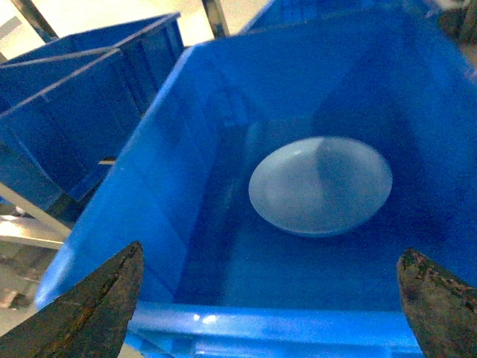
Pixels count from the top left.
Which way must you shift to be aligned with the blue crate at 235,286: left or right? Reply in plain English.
Left, no doubt.
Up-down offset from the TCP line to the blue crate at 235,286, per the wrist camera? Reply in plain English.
I'd say 8.3 inches down.
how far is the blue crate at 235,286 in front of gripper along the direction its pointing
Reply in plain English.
Approximately 6.6 inches.
